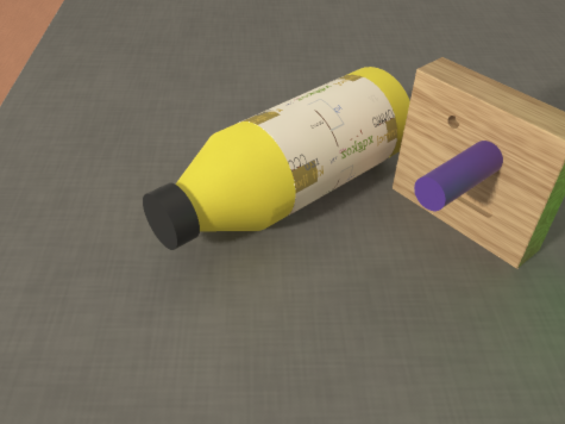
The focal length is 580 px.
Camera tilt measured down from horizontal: 42 deg
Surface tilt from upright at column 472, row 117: 0 deg
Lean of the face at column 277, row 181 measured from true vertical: 28 deg
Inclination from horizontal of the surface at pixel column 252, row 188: 62 deg
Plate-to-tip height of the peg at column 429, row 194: 2 inches
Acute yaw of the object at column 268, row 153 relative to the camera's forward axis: 47 deg
